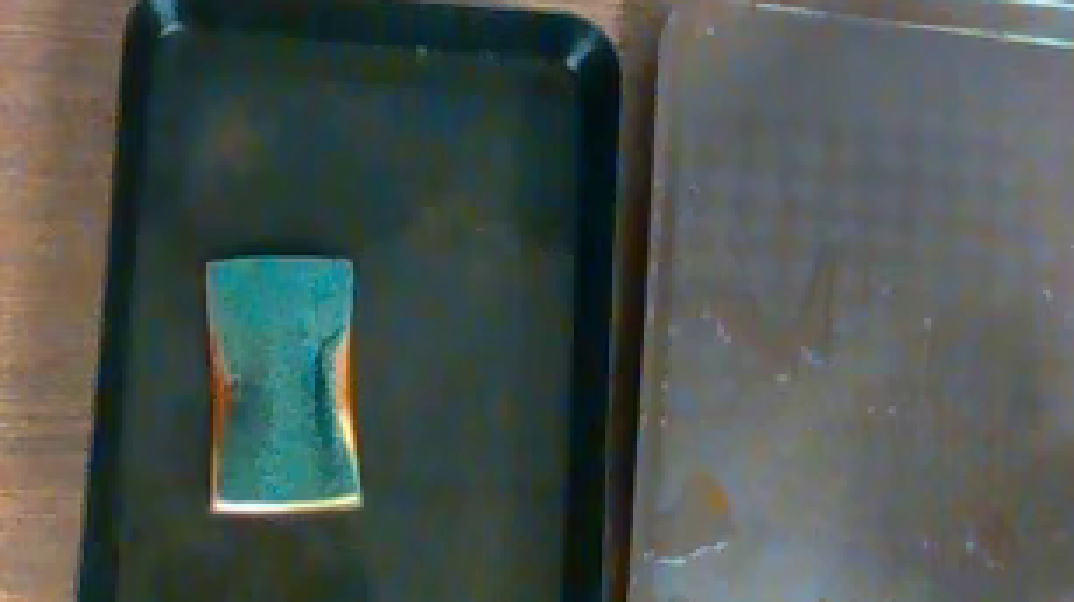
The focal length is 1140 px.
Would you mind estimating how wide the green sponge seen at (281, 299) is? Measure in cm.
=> 4.9 centimeters.
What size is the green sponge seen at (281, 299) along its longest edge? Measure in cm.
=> 9.5 centimeters.
